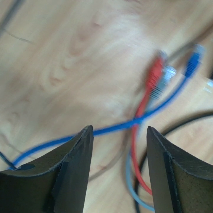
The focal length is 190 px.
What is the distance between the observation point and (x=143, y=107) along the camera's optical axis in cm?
23.9

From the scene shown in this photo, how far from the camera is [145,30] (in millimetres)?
215

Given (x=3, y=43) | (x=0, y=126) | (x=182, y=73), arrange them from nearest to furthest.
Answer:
(x=3, y=43) → (x=0, y=126) → (x=182, y=73)

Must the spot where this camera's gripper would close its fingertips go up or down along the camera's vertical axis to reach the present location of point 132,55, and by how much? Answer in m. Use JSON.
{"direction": "up", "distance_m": 0.079}

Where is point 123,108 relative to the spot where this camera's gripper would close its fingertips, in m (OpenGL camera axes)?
(0.011, 0.018, -0.089)

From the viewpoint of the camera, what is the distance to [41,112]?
21.8cm

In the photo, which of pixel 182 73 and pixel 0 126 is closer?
pixel 0 126

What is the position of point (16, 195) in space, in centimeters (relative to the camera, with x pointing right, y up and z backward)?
(-2.2, -2.2, -4.8)

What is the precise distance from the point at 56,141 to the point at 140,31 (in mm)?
159

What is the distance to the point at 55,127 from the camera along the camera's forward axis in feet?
0.742

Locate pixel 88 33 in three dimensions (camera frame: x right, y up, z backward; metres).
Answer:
(-0.019, 0.077, -0.204)

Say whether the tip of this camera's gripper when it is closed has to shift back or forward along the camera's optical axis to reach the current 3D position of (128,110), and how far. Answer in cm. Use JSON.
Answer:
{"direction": "forward", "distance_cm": 9.1}

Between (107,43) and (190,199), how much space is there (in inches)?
7.26

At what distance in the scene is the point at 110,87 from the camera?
8.90 inches

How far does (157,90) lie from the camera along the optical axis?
0.759ft

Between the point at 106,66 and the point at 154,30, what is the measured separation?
6.9 centimetres

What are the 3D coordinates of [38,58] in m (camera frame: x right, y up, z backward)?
(-0.069, 0.049, -0.201)

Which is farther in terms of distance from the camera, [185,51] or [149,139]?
[185,51]

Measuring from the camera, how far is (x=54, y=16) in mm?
193

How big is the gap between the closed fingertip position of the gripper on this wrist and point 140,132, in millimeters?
111

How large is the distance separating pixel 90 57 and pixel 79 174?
0.142 metres

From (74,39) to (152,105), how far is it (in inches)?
4.83

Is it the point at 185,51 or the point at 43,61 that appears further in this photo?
the point at 185,51

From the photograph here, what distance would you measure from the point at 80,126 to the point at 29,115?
0.058 m

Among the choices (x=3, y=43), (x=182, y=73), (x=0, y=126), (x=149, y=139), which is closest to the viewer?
(x=149, y=139)

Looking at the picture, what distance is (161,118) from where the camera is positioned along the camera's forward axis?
25.4 centimetres

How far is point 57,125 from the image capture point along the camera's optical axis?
0.741ft
